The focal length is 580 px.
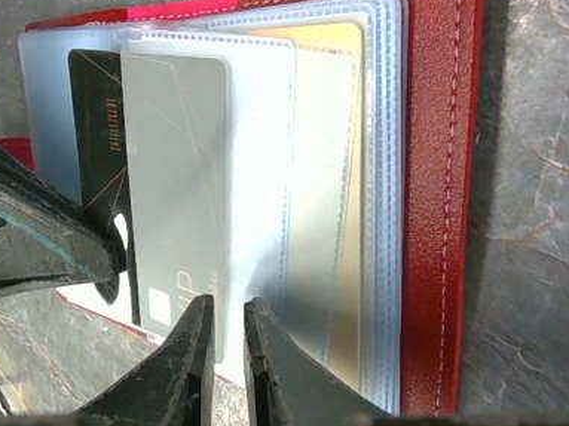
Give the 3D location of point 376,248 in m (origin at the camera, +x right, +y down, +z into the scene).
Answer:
(0.020, 0.008, 0.127)

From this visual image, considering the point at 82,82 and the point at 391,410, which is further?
the point at 82,82

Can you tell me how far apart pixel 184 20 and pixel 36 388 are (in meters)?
0.19

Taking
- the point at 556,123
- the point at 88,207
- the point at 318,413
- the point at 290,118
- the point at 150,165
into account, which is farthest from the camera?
the point at 88,207

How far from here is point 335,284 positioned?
0.443 feet

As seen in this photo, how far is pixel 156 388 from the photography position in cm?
8.5

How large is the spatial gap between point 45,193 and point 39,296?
0.08 m

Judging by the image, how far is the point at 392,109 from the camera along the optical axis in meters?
0.12

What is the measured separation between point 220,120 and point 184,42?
0.02 metres

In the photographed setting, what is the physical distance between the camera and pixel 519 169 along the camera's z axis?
11.5cm

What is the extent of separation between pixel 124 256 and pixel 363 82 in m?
0.10

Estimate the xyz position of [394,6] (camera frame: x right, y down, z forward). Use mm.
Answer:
(21, -39, 114)

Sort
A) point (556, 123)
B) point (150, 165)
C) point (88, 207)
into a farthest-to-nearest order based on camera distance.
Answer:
point (88, 207) → point (150, 165) → point (556, 123)

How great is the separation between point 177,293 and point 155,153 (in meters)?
0.04

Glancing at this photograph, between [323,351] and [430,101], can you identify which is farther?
[323,351]

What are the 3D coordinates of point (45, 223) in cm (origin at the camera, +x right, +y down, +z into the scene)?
(-7.2, 0.3, 17.0)

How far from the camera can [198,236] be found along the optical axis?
15.8 cm

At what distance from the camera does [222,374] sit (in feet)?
0.55

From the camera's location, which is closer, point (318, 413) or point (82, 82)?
point (318, 413)

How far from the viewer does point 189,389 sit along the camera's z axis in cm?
8.6

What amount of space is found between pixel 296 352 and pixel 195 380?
2.1cm

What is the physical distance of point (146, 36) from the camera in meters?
0.15

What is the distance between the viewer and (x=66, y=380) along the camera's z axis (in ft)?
0.79
